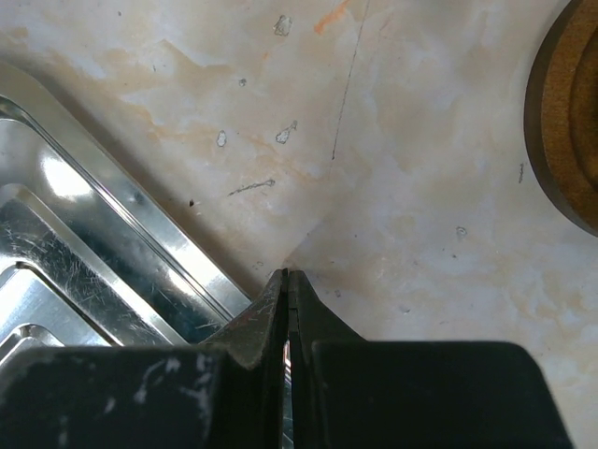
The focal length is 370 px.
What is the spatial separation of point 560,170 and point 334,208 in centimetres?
8.1

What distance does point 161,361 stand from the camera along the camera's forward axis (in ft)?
0.137

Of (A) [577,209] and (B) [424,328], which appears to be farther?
(B) [424,328]

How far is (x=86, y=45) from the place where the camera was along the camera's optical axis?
13.9cm

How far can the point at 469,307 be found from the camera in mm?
149

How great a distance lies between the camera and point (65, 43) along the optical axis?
139mm

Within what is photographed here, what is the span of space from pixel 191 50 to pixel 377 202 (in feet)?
0.301

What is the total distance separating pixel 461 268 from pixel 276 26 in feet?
0.384

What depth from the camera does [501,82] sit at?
13.3 centimetres

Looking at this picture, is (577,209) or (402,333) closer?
(577,209)

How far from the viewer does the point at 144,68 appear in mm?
139

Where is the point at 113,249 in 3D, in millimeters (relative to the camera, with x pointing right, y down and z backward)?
(-77, 9, -152)

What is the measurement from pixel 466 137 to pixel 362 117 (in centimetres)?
4.0

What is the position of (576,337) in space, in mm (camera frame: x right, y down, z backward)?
(114, 45, -149)

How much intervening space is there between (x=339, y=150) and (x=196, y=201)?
0.198 ft

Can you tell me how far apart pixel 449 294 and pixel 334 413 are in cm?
12.4

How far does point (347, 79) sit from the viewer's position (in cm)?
13.6

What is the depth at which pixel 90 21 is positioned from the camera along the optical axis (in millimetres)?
137

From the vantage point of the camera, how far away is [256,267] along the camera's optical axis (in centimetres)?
15.1

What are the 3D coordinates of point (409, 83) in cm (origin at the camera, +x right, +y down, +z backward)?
(4.1, -5.3, -13.5)

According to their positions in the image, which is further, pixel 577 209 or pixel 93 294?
pixel 93 294
